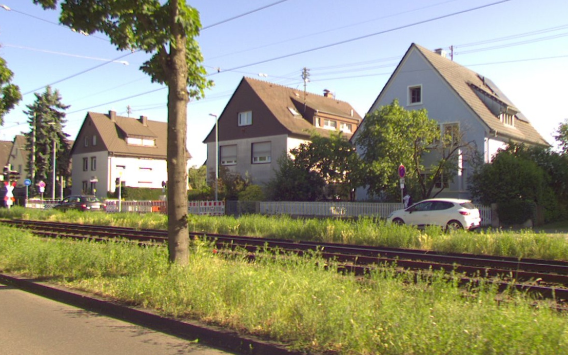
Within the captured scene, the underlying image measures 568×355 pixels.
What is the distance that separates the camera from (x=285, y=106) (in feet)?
146

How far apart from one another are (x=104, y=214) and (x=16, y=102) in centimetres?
1211

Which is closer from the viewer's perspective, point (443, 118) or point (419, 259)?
point (419, 259)

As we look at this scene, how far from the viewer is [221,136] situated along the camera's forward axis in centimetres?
4586

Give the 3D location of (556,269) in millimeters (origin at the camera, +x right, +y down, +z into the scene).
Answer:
(5638, 1844, 10392)

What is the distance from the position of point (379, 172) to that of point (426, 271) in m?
16.5

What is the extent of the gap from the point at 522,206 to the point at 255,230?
12423mm

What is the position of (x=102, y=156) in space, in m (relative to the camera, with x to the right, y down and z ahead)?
(-20.98, -2.32, 60.18)

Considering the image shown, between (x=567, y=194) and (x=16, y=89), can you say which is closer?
(x=16, y=89)

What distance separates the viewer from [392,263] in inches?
444

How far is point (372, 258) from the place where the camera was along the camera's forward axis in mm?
11672

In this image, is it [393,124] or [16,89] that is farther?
[393,124]

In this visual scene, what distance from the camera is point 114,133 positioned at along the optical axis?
62.7m

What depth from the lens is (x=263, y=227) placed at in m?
18.3

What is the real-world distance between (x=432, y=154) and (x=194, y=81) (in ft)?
81.4

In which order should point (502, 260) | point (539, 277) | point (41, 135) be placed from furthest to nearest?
point (41, 135) → point (502, 260) → point (539, 277)

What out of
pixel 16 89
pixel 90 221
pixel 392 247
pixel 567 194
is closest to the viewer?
pixel 392 247

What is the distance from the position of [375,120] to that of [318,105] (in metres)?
20.7

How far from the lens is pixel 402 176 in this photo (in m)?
24.3

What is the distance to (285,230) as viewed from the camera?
56.2ft

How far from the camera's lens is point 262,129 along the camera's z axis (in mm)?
42324

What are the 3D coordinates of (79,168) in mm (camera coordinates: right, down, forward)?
(-25236, -1049, 64096)

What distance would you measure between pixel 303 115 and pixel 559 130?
2196 centimetres
